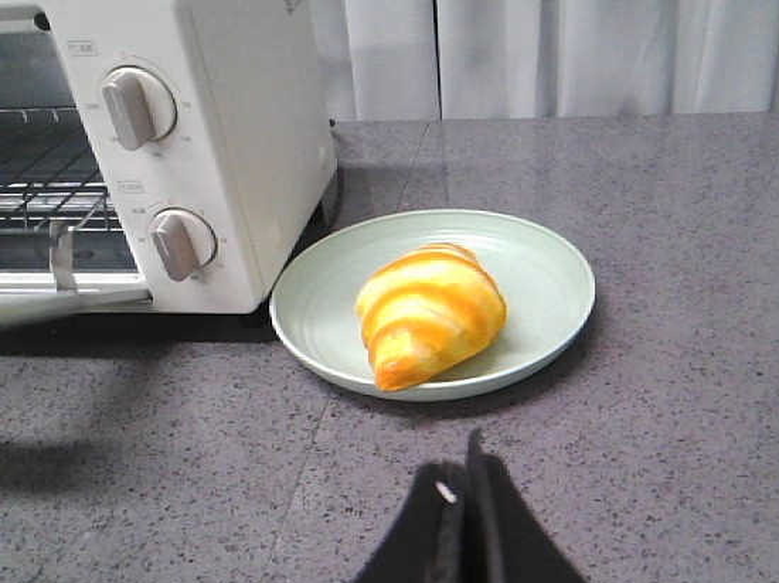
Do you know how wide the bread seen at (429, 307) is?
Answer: 3.0 inches
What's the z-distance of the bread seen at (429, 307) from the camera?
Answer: 13.9 inches
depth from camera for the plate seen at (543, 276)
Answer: 17.8 inches
